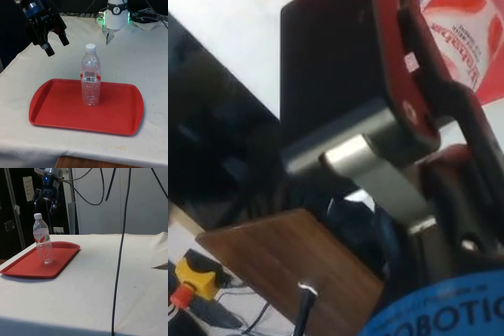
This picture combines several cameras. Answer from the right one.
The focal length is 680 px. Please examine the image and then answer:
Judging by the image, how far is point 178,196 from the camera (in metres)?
1.871

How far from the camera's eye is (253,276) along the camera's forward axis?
127.1cm

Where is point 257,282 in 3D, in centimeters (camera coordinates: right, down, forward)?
(-14.5, 21.2, 128.1)

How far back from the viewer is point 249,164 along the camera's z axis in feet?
6.694

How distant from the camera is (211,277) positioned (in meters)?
1.361

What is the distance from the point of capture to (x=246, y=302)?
1.455m

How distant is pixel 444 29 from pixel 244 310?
124.9 cm

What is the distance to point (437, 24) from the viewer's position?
33.5 cm

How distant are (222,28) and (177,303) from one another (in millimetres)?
834

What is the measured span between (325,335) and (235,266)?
0.219 metres

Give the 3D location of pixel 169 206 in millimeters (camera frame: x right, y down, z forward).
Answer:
(-313, 71, 1315)

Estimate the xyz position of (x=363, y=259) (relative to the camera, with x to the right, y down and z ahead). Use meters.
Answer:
(0.042, 0.139, 1.032)

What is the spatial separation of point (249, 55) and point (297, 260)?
0.498 meters

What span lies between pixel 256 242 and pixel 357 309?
0.201 meters

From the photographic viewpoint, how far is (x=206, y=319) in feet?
5.421

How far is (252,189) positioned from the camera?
1.925 metres

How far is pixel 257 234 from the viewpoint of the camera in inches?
44.05
